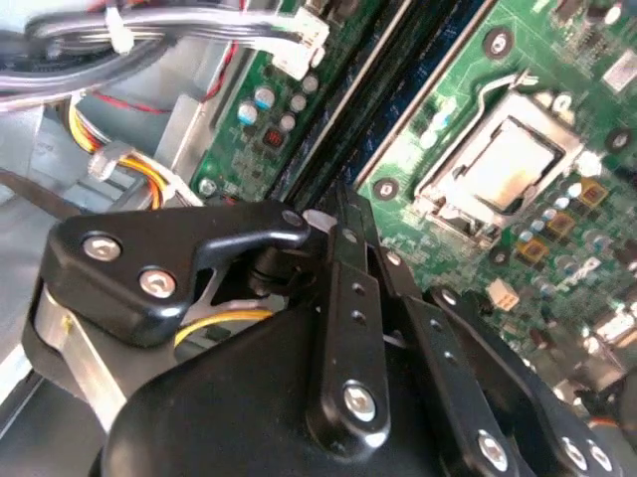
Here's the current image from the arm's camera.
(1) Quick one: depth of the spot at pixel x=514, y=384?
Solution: about 0.097 meters
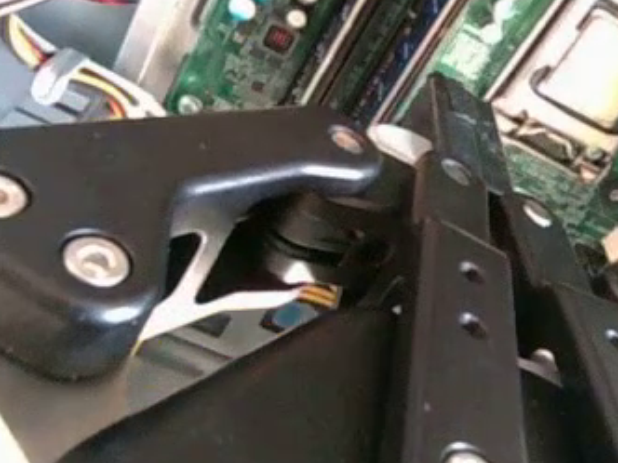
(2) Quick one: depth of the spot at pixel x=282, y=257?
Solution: about 0.116 meters
